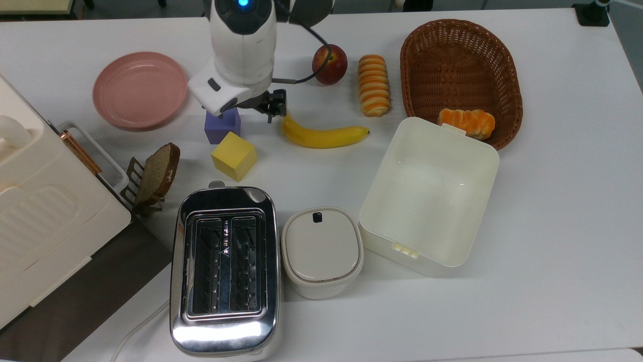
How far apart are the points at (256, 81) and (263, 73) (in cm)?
1.7
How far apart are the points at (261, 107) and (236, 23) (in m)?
0.267
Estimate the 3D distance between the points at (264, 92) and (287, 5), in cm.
16.2
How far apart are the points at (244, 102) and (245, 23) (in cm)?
20.1
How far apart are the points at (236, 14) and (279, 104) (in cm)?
26.2
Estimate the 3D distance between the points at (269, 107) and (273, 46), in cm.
24.5
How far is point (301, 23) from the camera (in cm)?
65.6
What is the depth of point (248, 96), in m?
0.676
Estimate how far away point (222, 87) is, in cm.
65.4
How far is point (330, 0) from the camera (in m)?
0.622
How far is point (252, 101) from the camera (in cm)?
72.7
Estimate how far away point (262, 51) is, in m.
0.575
